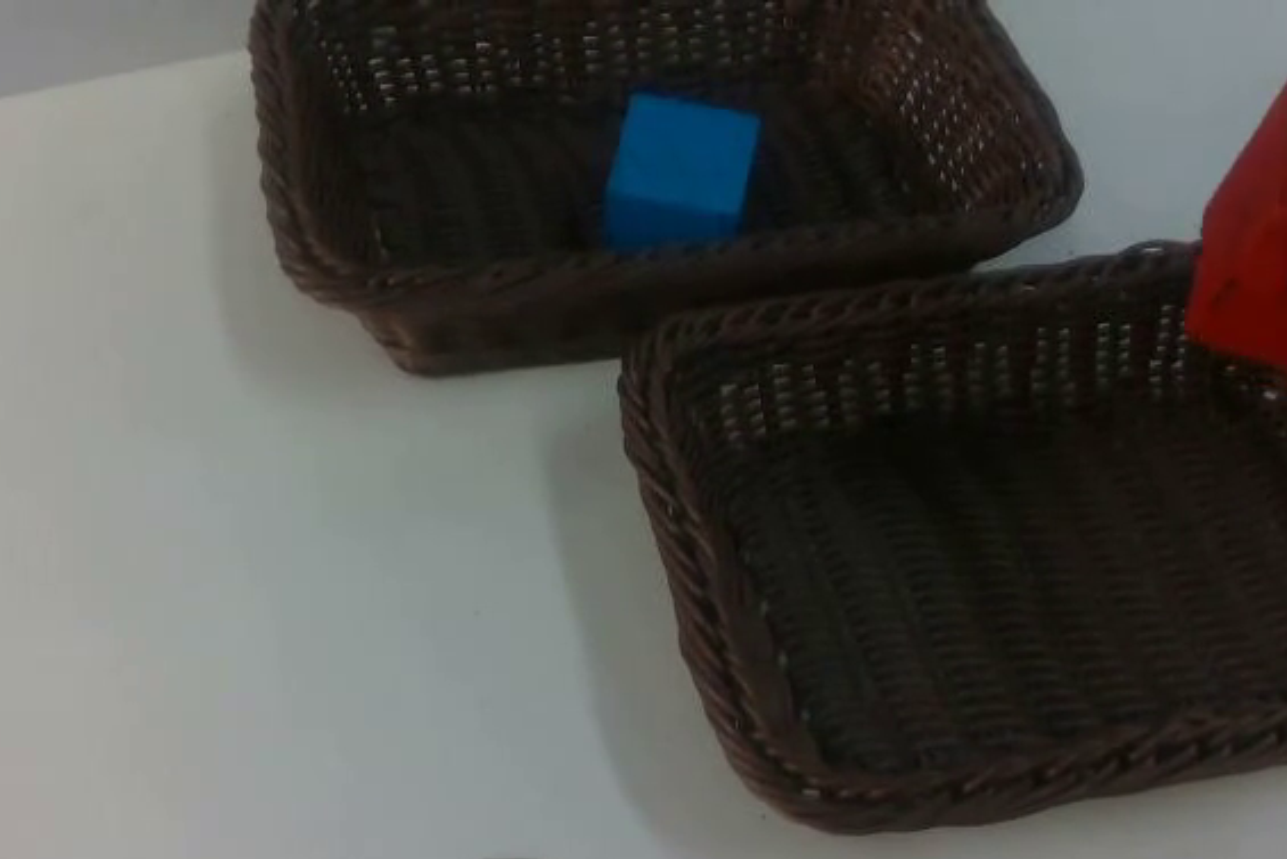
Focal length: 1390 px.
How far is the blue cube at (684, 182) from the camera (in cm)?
50.0
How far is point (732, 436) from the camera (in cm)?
49.0
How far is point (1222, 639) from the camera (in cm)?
46.1
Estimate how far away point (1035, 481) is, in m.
0.498
